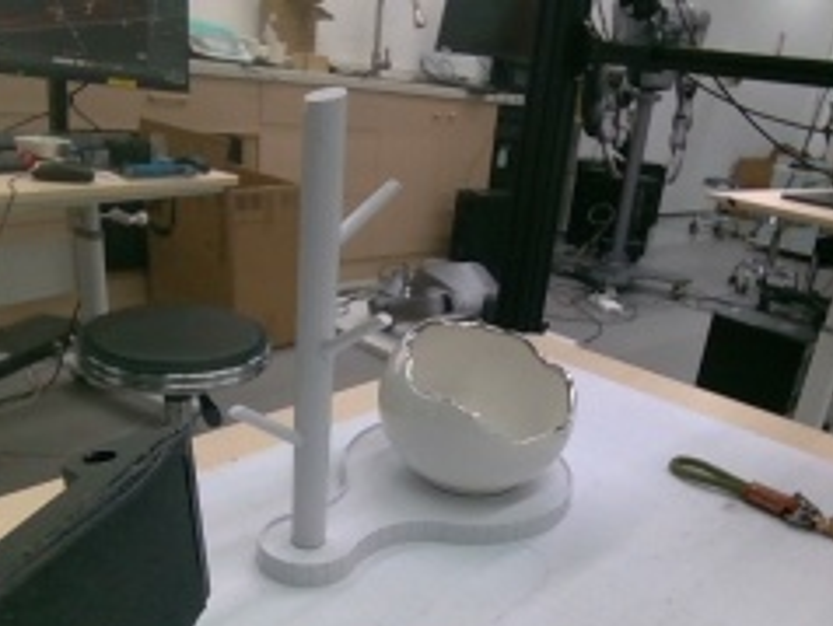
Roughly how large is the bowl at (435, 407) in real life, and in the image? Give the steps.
Actual size ~ 13.4 cm
Edge pixels: (379, 405), (572, 405)
Size in the image = 572 - 379 = 193 px
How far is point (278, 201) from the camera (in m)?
2.365
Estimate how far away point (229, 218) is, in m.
2.256
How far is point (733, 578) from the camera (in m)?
0.500
